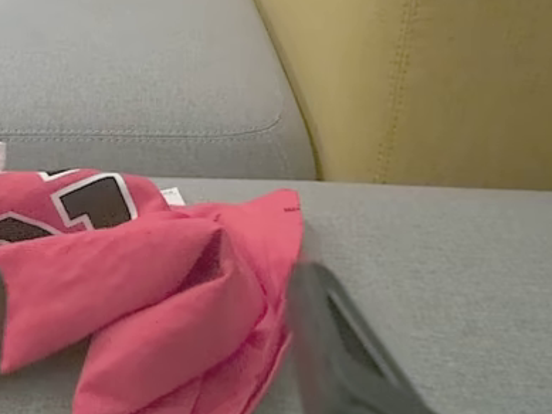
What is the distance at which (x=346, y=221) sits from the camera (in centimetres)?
38.7

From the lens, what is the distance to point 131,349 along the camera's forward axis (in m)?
0.215

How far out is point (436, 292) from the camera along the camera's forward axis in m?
0.327

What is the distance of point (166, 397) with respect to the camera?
0.223m

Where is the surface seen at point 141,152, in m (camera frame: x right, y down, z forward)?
(-0.113, -0.046, 0.584)

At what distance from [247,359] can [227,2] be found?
2.557 ft

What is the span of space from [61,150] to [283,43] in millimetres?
386

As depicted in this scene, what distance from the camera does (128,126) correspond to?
0.590 m

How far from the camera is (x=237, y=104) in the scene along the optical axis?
63.7cm

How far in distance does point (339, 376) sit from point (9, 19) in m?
0.757

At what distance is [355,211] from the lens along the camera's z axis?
400mm

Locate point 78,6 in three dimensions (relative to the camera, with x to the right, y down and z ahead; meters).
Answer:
(-0.230, -0.237, 0.802)

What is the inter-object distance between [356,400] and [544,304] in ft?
0.881

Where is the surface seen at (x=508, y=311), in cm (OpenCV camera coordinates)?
(9.7, 4.5, 32.1)

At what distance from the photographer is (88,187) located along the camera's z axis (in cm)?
26.5

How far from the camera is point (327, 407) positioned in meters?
0.086
